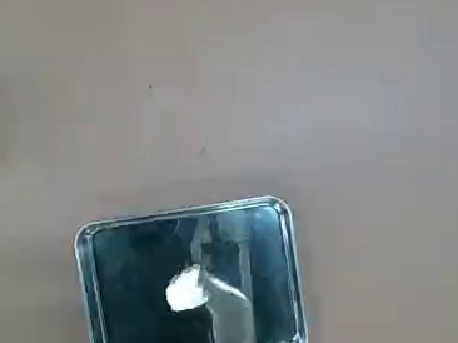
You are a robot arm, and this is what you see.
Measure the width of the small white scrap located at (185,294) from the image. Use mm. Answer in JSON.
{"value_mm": 46}

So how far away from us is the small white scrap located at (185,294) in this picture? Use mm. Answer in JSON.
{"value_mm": 597}

